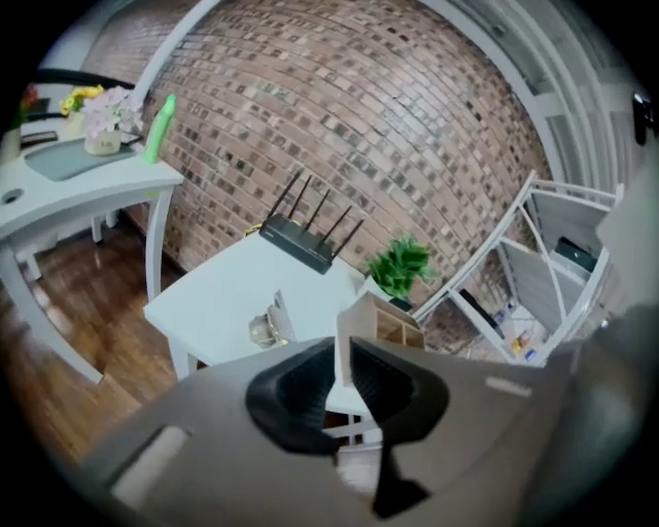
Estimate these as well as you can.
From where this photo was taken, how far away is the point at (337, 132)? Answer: Roughly 50.8 cm from the viewpoint.
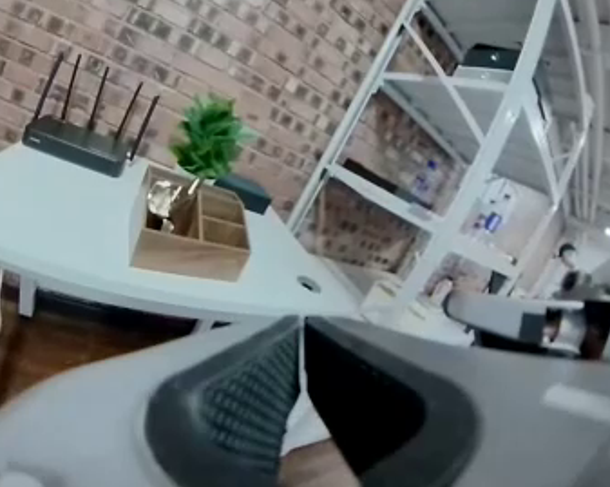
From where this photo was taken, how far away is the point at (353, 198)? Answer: Roughly 124.7 cm from the viewpoint.
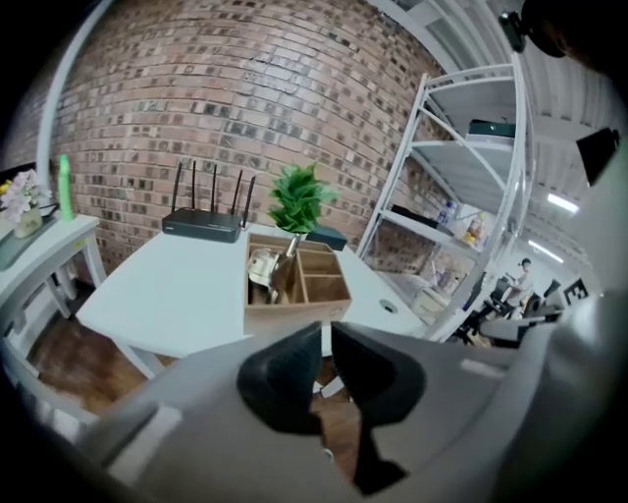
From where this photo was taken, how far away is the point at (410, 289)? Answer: Roughly 94.7 cm from the viewpoint.
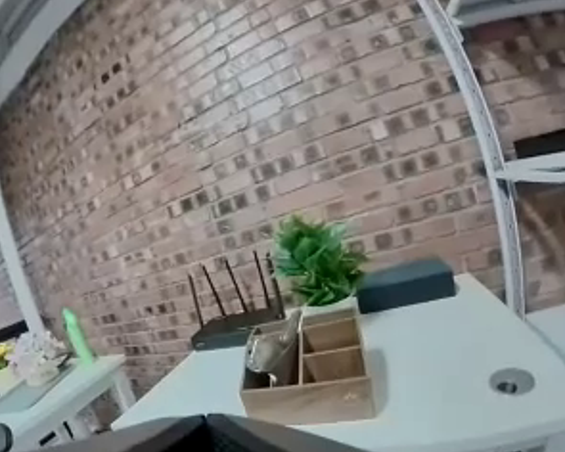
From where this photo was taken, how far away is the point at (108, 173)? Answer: Roughly 106.9 cm from the viewpoint.
